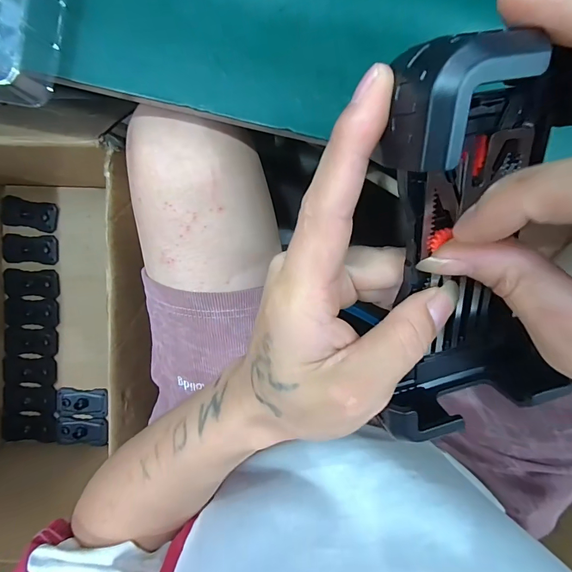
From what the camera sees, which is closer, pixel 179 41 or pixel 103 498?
pixel 179 41

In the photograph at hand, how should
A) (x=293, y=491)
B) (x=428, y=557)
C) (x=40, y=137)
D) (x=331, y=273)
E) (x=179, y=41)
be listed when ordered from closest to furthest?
(x=331, y=273) < (x=179, y=41) < (x=428, y=557) < (x=293, y=491) < (x=40, y=137)

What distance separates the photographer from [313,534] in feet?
0.883

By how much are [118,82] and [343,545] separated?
338 mm

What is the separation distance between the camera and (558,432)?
36.6 cm

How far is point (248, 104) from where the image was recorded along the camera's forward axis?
225 millimetres

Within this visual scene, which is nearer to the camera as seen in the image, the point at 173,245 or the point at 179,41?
the point at 179,41

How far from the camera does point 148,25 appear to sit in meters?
0.215

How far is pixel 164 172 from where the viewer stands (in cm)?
25.3

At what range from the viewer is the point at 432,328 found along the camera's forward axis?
150mm

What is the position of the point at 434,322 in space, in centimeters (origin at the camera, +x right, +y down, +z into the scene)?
(5.9, 1.4, 15.1)

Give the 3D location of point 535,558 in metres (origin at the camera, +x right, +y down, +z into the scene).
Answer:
(0.143, 0.155, 0.229)

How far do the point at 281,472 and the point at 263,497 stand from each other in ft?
0.092

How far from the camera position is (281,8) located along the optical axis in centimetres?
21.5

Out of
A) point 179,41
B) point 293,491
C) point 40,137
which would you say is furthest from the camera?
point 40,137

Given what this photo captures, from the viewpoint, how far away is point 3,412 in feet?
2.596

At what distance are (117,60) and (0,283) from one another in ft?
2.415

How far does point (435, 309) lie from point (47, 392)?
0.887 meters

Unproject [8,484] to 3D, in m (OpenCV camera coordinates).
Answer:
(-0.573, 0.405, 0.766)

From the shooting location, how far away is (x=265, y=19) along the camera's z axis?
0.215m

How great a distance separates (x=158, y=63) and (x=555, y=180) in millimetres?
222

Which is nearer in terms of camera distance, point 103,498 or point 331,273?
point 331,273

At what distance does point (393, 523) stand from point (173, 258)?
0.247m
